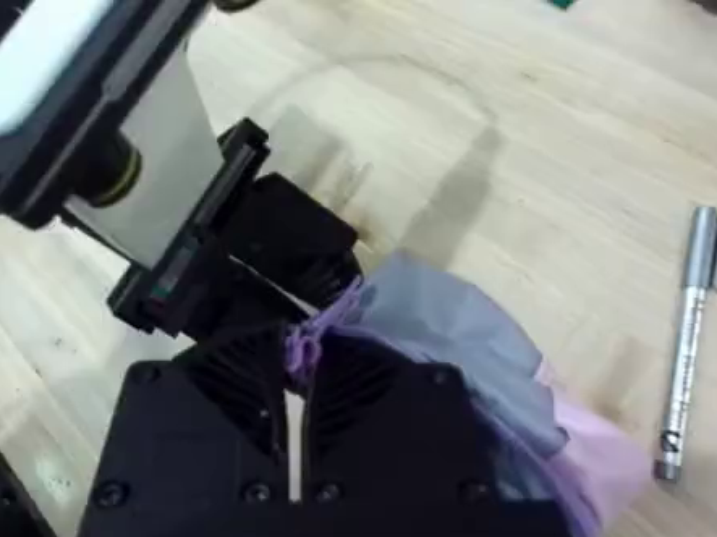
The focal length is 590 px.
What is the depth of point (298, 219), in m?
0.278
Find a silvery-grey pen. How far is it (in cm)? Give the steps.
Pixel: (687, 338)
Opposite edges: (666, 480), (709, 207)
Size in the image = √((709 - 666)² + (480 - 207)²) = 276 px
Actual size ≈ 14.2 cm
Depth = focal length × actual size / size in the image = 590 × 14.2 / 276 = 30.4 cm
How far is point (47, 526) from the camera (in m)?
0.413
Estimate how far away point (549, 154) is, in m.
0.355
